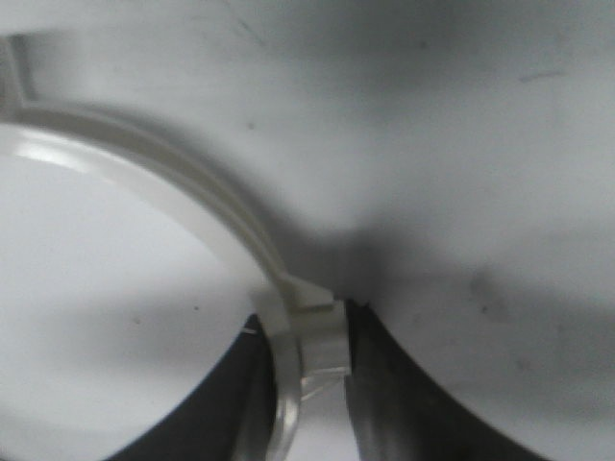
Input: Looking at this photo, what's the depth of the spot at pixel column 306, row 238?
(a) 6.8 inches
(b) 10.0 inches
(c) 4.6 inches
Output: c
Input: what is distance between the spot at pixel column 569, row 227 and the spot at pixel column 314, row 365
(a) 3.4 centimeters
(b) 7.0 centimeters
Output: b
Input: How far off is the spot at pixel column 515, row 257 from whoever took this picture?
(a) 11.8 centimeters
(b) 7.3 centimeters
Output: a
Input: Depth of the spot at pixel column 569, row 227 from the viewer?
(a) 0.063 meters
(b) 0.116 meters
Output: b
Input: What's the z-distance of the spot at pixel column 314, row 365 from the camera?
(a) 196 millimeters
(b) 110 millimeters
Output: b
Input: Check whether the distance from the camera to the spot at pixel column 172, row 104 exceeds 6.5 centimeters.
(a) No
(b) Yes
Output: b
